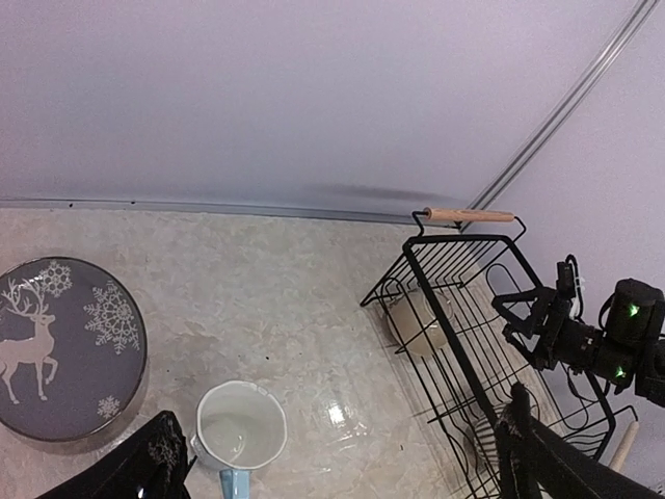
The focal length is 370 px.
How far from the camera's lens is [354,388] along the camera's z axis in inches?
19.30

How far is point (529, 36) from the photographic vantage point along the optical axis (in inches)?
20.18

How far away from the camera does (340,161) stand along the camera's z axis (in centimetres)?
63.3

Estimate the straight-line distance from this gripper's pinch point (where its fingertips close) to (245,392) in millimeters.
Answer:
253

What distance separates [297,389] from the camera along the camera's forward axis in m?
0.45

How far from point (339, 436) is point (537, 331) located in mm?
286

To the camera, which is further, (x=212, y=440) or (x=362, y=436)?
(x=362, y=436)

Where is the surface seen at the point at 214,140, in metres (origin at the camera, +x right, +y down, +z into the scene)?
(-0.175, -0.161, 0.506)

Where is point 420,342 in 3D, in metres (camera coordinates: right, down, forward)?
(0.129, 0.137, 0.525)

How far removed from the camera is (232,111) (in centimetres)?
47.7

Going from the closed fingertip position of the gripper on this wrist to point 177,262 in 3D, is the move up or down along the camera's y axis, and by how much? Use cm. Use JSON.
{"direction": "up", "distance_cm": 3.4}

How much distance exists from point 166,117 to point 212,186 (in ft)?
0.51

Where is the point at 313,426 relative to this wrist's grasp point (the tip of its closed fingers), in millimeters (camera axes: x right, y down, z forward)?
(-27, 172, 333)

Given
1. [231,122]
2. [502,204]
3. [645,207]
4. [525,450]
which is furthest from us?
[502,204]

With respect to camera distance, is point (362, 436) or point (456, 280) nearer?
point (362, 436)

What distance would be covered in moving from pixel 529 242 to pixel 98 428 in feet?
2.93

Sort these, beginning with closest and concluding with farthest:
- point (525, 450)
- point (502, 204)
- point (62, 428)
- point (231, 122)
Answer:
point (525, 450) < point (62, 428) < point (231, 122) < point (502, 204)

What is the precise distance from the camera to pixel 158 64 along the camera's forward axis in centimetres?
37.7

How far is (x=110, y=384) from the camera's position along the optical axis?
30.9cm

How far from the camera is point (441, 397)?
52.0 cm

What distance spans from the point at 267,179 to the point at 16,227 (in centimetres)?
41.5

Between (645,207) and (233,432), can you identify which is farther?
(645,207)

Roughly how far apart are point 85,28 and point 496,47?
23.94 inches

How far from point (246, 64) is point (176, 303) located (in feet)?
1.06

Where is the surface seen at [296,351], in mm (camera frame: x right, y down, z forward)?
(-50, 138, 487)

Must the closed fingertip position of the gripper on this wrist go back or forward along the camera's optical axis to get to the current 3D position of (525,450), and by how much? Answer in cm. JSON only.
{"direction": "back", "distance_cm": 2.0}

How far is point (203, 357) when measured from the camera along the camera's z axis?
421 millimetres
